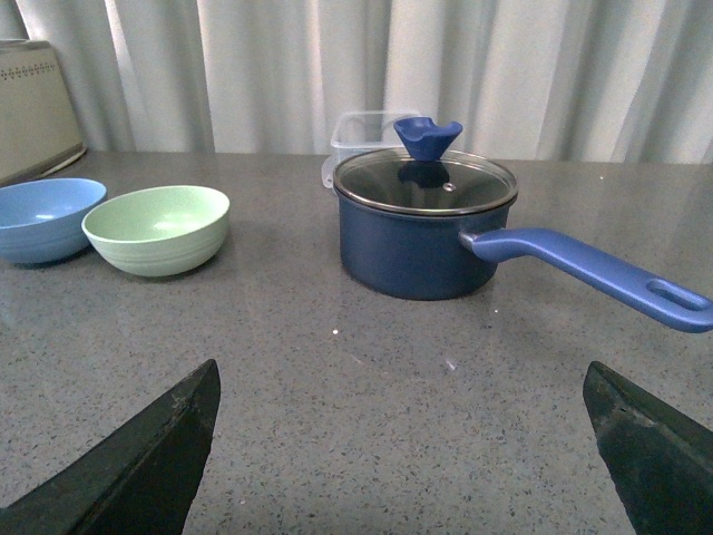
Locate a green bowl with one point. (157, 229)
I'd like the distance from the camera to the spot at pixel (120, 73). around 731 mm
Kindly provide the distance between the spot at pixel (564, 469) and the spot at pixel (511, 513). around 45 mm
